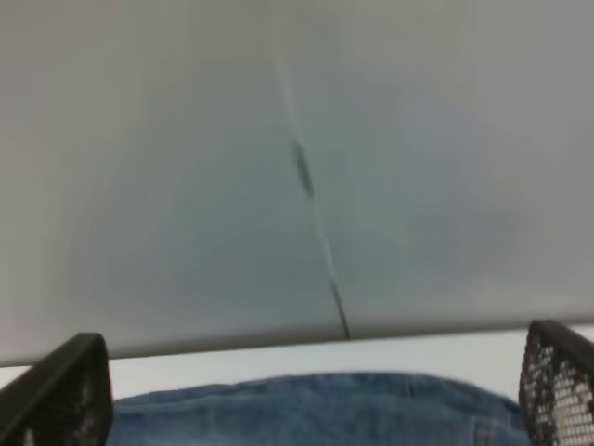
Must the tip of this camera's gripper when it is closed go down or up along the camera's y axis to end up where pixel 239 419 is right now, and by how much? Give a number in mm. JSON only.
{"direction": "down", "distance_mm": 132}

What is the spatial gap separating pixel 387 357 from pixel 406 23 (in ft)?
0.990

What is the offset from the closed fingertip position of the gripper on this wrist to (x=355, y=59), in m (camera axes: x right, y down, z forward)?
(0.028, -0.120, 0.190)

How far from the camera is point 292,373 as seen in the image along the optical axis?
0.506 meters

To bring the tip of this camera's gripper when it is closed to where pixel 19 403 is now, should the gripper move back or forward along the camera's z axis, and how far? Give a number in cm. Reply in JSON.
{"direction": "back", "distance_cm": 3.2}

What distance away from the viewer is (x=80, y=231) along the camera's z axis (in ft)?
1.373

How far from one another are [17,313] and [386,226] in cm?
33.8

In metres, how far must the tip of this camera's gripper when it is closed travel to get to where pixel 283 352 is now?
0.412

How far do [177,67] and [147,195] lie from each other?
105 mm

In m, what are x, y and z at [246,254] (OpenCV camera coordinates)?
(-0.041, 0.024, 0.438)

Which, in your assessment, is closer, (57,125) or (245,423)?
(57,125)

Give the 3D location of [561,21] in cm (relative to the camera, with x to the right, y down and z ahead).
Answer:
(13.5, -10.5, 29.6)

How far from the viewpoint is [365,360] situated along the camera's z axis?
501mm

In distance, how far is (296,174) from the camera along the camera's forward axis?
14.72 inches

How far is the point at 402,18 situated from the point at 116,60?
0.158m

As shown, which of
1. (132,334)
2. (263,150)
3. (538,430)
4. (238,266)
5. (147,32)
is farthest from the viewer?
(132,334)

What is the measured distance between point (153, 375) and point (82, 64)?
1.035 ft

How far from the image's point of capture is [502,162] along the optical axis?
14.19 inches

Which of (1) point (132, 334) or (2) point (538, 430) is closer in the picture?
(2) point (538, 430)

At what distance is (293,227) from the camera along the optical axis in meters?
0.413

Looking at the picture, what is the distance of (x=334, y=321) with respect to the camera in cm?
51.9

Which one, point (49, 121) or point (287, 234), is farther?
point (287, 234)

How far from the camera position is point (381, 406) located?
1.534 ft

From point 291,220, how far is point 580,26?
0.699 ft

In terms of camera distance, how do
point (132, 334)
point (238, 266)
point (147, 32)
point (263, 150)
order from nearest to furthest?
point (147, 32)
point (263, 150)
point (238, 266)
point (132, 334)

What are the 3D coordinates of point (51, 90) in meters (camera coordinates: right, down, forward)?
(-0.144, -0.077, 0.332)

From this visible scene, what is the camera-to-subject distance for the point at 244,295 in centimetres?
48.5
